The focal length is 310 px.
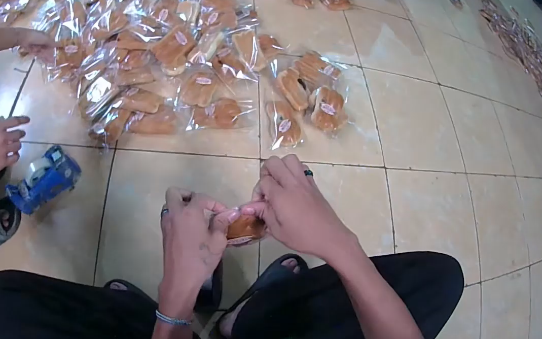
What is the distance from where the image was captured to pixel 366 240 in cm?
83.5

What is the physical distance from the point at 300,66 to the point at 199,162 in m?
0.460

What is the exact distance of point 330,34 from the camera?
1.120 metres

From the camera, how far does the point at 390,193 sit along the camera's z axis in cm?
91.0

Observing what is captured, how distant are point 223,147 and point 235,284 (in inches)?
14.42

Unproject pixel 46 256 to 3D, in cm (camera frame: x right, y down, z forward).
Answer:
(-53.8, 23.0, 60.0)

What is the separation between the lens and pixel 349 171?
0.901m

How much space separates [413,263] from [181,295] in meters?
0.355

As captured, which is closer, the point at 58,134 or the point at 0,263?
the point at 0,263

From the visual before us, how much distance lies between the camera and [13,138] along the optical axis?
35.7cm

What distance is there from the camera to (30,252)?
0.587 meters

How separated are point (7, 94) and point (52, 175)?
1.563 feet

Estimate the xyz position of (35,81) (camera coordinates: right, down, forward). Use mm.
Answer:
(-750, -285, 765)

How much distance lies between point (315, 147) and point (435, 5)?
4.596 feet

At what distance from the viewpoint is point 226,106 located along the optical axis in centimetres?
84.9

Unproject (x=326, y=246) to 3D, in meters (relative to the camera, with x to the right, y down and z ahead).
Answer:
(0.070, 0.094, 0.372)

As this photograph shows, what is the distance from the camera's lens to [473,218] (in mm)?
961

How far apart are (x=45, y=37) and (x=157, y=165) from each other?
51.9 centimetres

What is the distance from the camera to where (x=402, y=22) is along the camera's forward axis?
4.323ft
